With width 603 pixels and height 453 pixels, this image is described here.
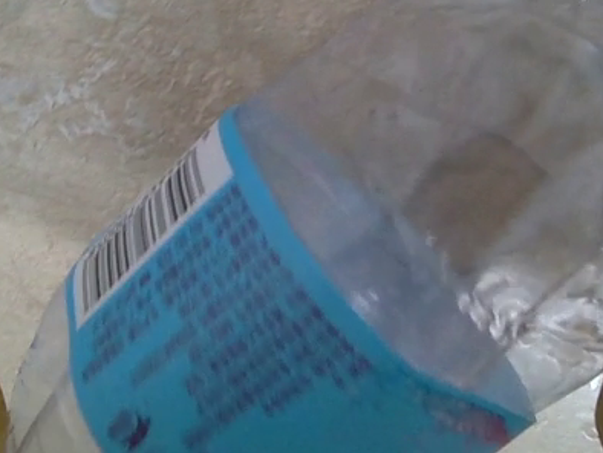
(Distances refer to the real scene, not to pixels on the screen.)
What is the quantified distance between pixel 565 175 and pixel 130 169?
0.09m

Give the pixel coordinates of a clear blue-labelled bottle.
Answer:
[312, 331]

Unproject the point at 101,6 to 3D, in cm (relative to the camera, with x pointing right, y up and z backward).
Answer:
(-4.1, 4.5, -11.7)

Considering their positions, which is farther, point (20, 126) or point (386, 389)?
point (20, 126)

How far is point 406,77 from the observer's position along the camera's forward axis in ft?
0.35

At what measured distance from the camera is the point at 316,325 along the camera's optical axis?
0.07 meters

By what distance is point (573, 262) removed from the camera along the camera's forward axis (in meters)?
0.11

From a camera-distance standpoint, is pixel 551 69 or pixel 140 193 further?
pixel 140 193

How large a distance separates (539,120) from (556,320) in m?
0.04

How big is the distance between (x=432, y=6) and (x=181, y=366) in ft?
0.25

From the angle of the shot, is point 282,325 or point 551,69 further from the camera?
point 551,69

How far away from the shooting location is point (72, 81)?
123mm

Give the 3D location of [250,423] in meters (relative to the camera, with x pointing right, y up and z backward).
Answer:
(-0.006, -0.023, -0.074)

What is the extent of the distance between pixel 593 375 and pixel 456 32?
73 mm

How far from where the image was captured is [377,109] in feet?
0.35

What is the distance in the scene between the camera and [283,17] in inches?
4.41

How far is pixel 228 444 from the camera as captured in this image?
0.245ft

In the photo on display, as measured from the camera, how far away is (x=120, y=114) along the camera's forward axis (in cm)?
12.4
